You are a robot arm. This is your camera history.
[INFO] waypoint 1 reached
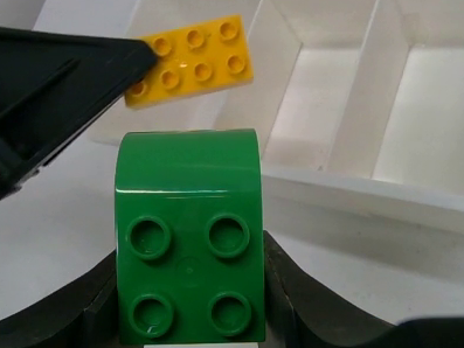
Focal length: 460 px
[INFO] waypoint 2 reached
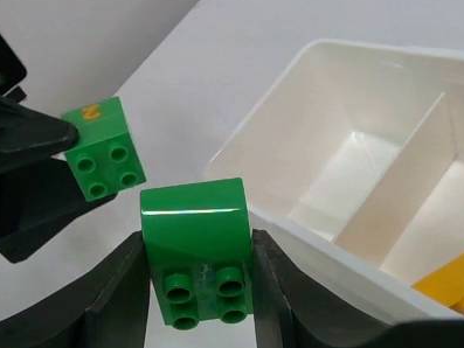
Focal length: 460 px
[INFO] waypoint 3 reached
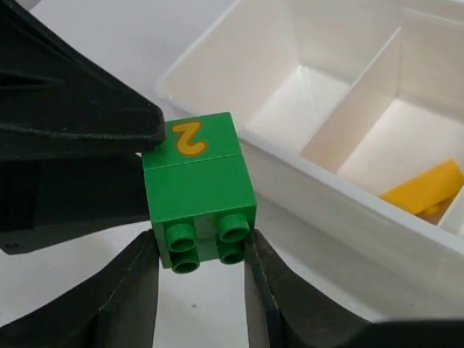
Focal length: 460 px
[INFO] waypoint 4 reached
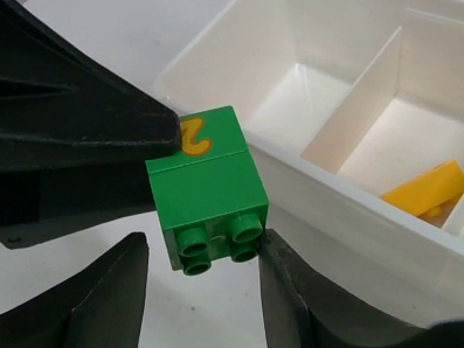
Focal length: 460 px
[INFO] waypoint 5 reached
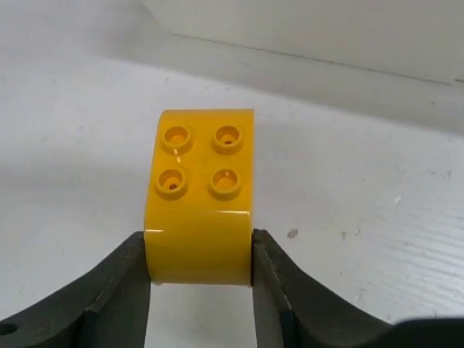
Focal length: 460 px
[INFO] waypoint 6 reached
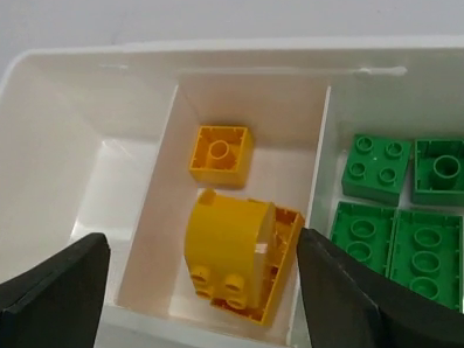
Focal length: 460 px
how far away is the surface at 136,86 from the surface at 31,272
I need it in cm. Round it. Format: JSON {"answer_cm": 19}
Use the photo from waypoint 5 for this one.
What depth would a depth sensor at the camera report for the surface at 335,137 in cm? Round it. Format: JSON {"answer_cm": 24}
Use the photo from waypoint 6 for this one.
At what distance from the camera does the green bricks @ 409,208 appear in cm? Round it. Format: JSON {"answer_cm": 26}
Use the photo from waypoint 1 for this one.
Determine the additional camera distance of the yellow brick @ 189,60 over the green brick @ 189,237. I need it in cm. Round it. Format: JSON {"answer_cm": 12}
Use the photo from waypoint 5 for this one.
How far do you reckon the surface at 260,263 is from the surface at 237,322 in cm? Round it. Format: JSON {"answer_cm": 11}
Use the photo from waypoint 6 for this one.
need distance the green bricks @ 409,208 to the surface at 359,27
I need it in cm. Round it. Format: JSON {"answer_cm": 14}
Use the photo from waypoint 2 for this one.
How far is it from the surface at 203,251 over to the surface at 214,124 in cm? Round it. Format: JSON {"answer_cm": 38}
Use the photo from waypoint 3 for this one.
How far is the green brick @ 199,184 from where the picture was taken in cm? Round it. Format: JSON {"answer_cm": 14}
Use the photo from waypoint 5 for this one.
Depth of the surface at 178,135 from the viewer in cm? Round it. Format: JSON {"answer_cm": 15}
